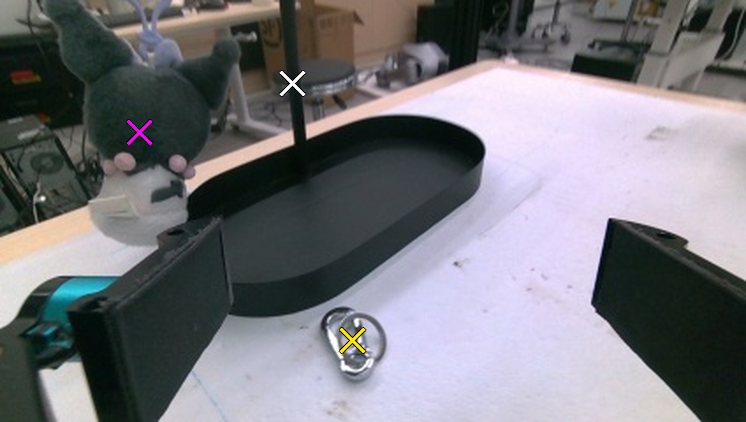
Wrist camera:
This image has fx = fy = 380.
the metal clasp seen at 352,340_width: 3.2 centimeters
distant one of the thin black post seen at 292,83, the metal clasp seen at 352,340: the thin black post
